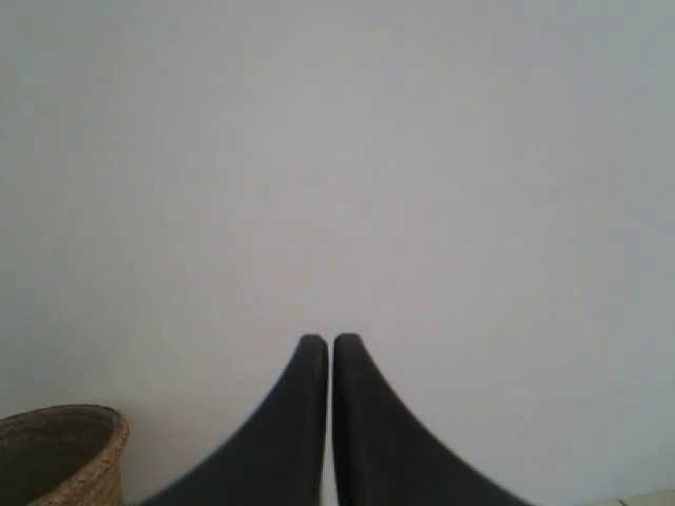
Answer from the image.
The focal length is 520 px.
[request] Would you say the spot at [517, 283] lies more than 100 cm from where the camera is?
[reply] nope
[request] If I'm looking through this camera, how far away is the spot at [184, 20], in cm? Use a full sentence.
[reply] The camera's distance to the spot at [184, 20] comes out to 50.7 cm.
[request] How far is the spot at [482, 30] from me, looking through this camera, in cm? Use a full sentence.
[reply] From the lens, the spot at [482, 30] is about 53.1 cm away.
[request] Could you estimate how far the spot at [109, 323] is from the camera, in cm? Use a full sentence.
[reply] The z-distance from the camera to the spot at [109, 323] is 56.0 cm.
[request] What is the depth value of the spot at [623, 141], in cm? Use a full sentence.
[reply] Relative to the camera, the spot at [623, 141] sits at a depth of 56.4 cm.
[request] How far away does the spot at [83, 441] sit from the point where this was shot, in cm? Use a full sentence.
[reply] Seen from the camera, the spot at [83, 441] lies at a depth of 56.0 cm.
